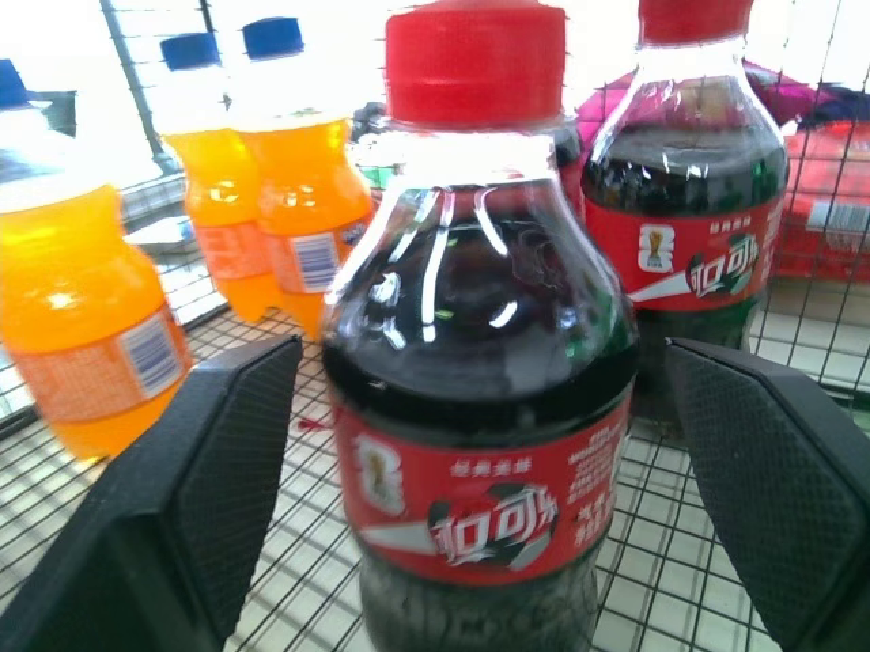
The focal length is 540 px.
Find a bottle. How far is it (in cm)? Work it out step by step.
Position in the image: (481, 537)
Edges: (325, 326), (634, 326)
Size in pixels = 634 - 325 = 309 px
Actual size ~ 5.6 cm
Distance = focal length * actual size / size in pixels = 540 * 5.6 / 309 = 9.8 cm
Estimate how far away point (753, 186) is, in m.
0.166
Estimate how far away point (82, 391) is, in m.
0.217
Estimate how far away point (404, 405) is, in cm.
8.7
